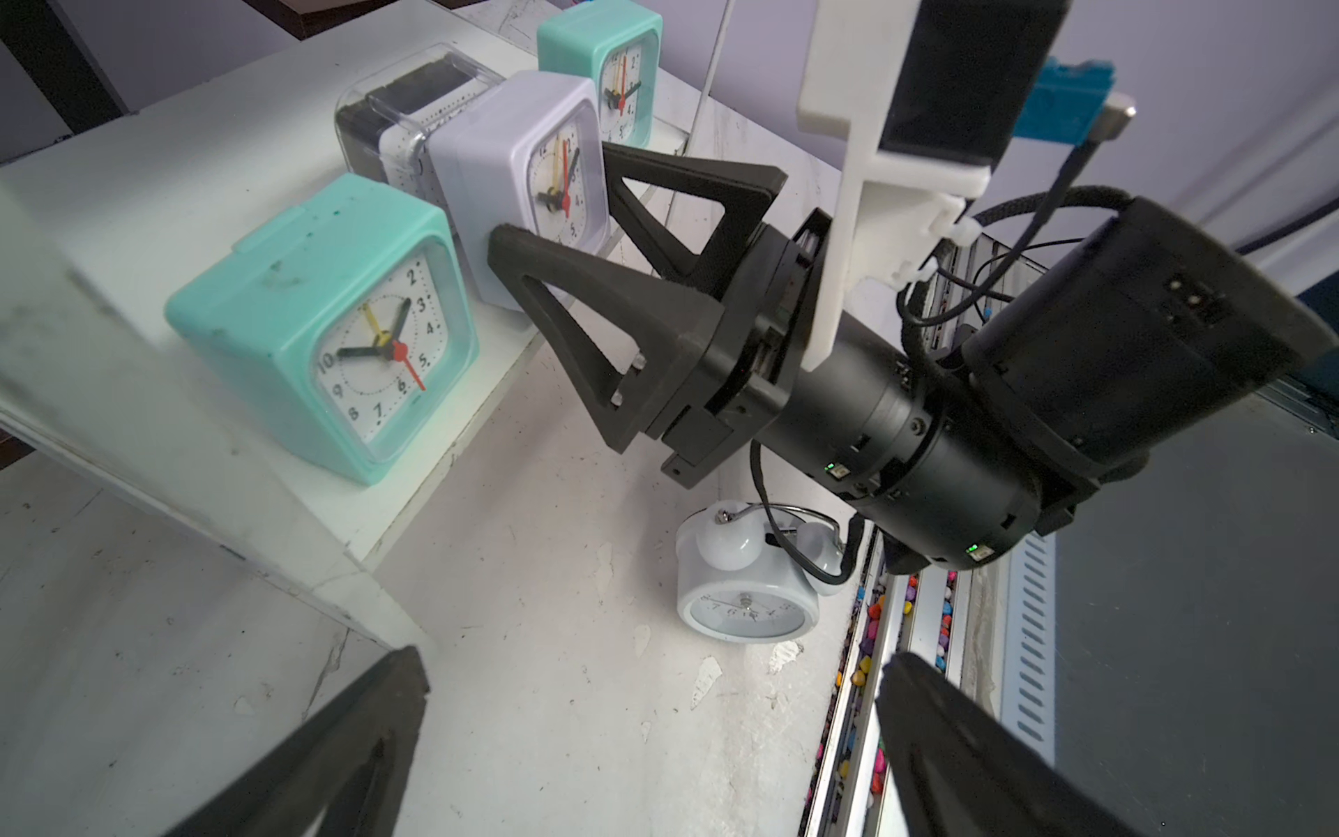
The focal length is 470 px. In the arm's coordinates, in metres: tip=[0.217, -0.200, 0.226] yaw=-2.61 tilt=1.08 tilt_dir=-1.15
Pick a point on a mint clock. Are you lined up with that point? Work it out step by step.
Mint clock: pixel (328, 321)
Spot straight below the gripper: (584, 727)
Offset right in the picture ≈ -0.080 m
Offset up in the picture ≈ 0.065 m
Picture right, in the arm's axes = (cos(yaw), sin(yaw)) = (cos(-2.61), sin(-2.61)) = (-0.862, -0.507)
Picture up, in the arm's axes = (-sin(yaw), cos(yaw)) = (0.507, -0.862)
Move = offset right · picture right + offset up · picture up = -0.080 · (-0.862, -0.507) + 0.065 · (0.507, -0.862) = (0.102, -0.015) m
Target = tip + move = (0.217, -0.200) + (0.102, -0.015) = (0.319, -0.215) m
Length of the move = √(0.102² + (-0.015)²) = 0.103 m
Lined up (within 0.02 m)? 0.103 ≥ 0.02, so no
